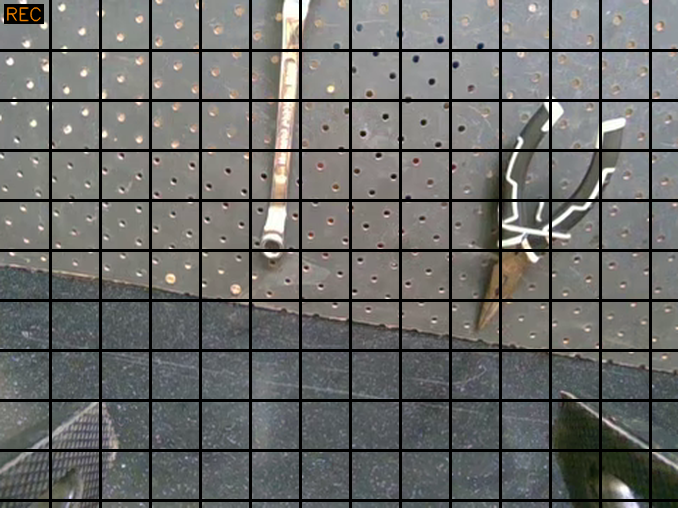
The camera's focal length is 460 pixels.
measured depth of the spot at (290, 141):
312 millimeters
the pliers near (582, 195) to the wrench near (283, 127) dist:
193 millimeters
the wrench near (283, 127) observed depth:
308 millimeters
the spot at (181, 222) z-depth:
340 millimeters
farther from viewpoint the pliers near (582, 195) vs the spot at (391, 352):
the spot at (391, 352)
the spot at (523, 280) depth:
345 millimeters
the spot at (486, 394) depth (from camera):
316 millimeters
